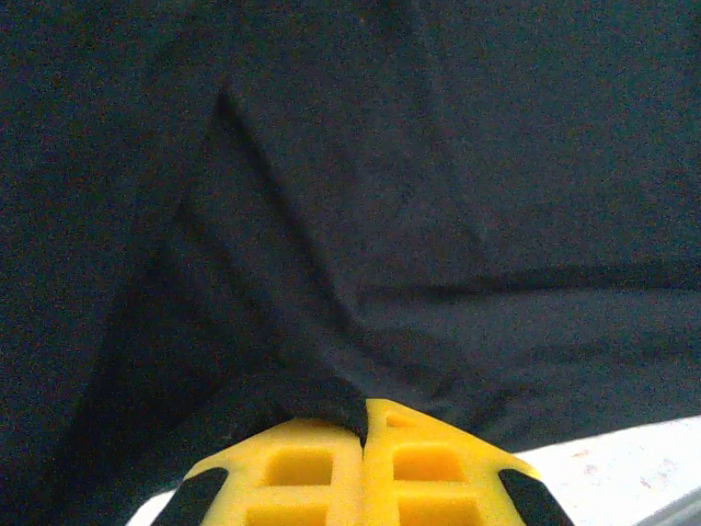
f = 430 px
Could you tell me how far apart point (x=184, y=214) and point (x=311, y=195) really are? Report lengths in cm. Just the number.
5.7
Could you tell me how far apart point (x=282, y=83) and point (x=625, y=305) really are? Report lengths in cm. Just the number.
26.8
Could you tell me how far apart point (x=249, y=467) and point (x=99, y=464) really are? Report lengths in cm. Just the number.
13.5
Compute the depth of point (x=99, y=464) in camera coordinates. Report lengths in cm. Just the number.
16.2
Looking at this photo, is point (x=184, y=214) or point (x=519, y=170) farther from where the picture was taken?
point (x=519, y=170)
